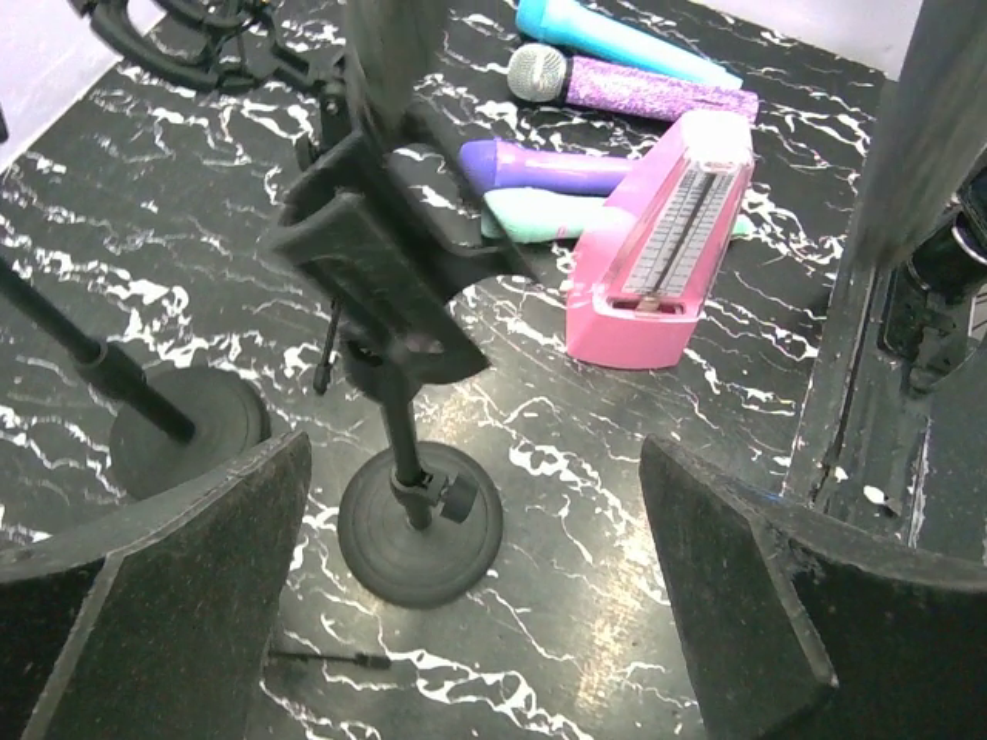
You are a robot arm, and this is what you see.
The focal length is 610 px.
[request] how much to nudge the hand left or right for the pink metronome at (663, 247)
I need it in cm.
[reply] I'd say 12cm to the right.
[request] Still short of the pink metronome at (663, 247) after the jaws advance 60cm straight ahead?
[reply] no
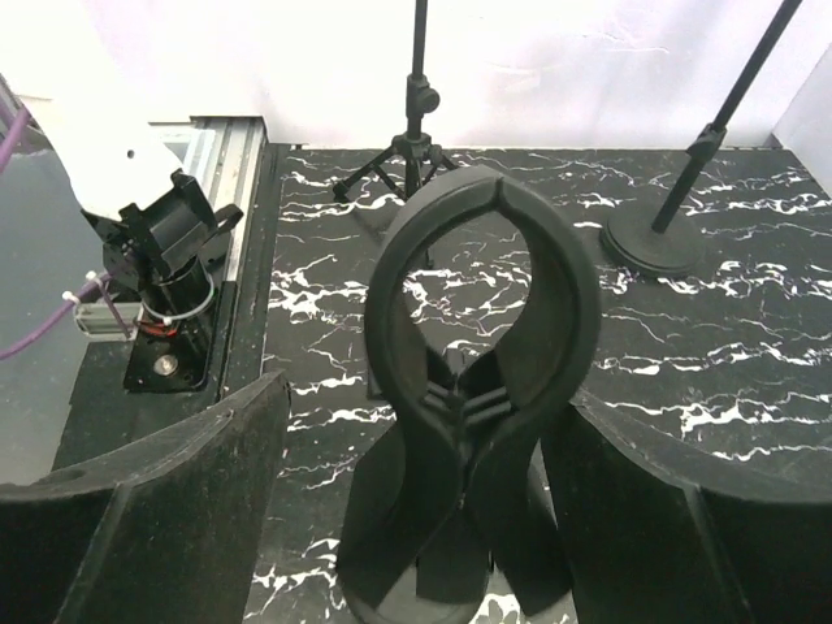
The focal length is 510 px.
[request] Still short of the tripod stand at (419, 130) after the jaws advance 90cm straight ahead?
[reply] no
